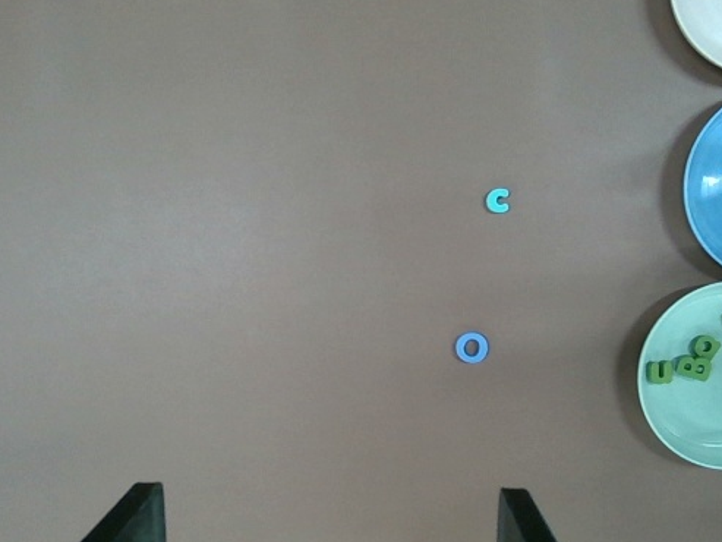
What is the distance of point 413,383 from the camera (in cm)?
60.6

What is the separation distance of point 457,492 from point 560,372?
0.565 ft

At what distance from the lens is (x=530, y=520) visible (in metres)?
0.126

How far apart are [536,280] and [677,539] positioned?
0.329 meters

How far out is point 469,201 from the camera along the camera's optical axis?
1.964 feet

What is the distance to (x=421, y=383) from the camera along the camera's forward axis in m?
0.606

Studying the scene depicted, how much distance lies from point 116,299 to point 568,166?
501mm

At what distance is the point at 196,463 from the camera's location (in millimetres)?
616

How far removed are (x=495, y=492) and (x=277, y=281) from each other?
0.331 meters

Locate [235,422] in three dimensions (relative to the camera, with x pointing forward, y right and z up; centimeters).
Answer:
(61.4, -13.8, -16.6)

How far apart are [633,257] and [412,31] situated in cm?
33.0

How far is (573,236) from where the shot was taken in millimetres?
596

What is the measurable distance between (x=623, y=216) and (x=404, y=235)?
0.754 feet

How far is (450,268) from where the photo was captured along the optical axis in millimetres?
601

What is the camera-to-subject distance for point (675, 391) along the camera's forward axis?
1.931 ft

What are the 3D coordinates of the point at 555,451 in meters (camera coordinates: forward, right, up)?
(0.603, 0.212, -0.197)

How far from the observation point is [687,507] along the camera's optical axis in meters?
0.600

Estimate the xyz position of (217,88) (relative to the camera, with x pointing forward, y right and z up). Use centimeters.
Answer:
(60.3, -15.0, 19.0)
